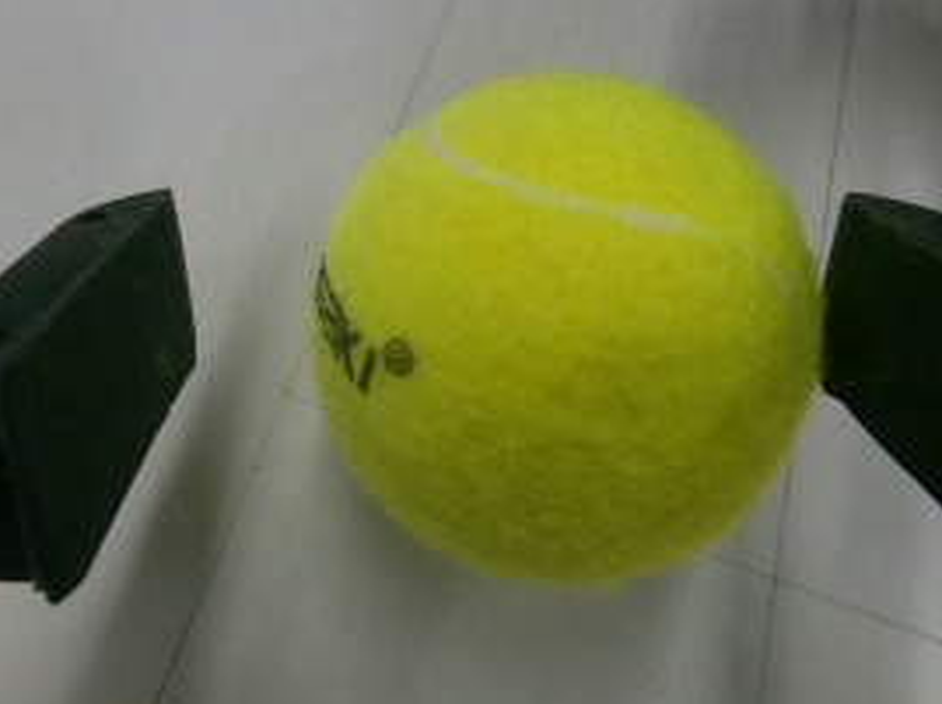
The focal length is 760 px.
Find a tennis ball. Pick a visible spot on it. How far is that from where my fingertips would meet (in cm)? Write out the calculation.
Where the fingertips would meet: pixel (488, 265), depth ≈ 10.8 cm
Tennis ball: pixel (565, 313), depth ≈ 7.5 cm
Ahead = object depth - fingertip depth = 7.5 - 10.8 = -3.3 cm
Right of the fingertips ≈ 0.6 cm
Down from the fingertips ≈ 0.6 cm
Straight-line distance = √(ahead² + right² + down²) = √((-3.3)² + 0.6² + 0.6²) = 3.4 cm
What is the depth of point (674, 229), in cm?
7.8
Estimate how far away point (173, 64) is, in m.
0.143
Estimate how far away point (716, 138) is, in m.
0.079
